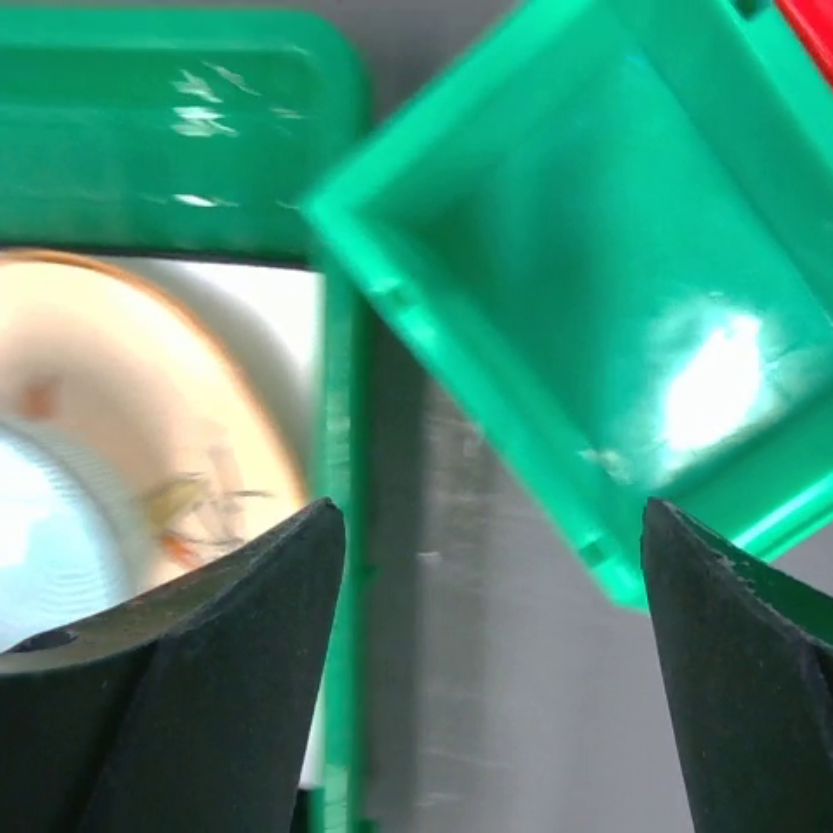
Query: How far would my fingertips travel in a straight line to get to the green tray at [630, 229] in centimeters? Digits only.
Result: 13.9
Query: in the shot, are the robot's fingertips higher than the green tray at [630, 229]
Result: no
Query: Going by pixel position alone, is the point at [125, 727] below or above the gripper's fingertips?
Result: below
